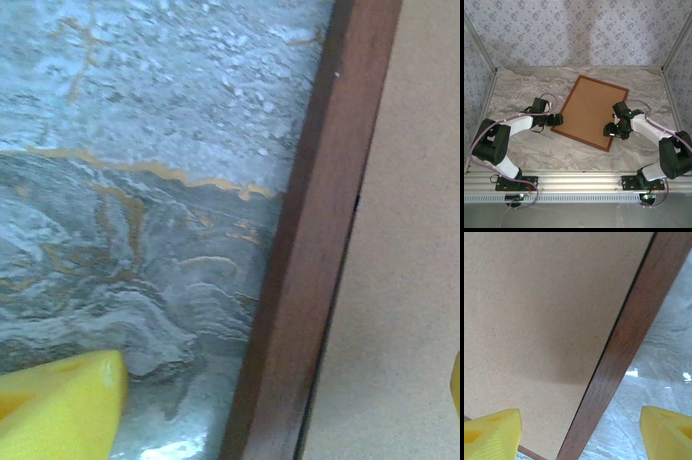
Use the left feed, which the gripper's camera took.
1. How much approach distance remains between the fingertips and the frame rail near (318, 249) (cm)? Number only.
2.3
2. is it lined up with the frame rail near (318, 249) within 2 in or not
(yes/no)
yes
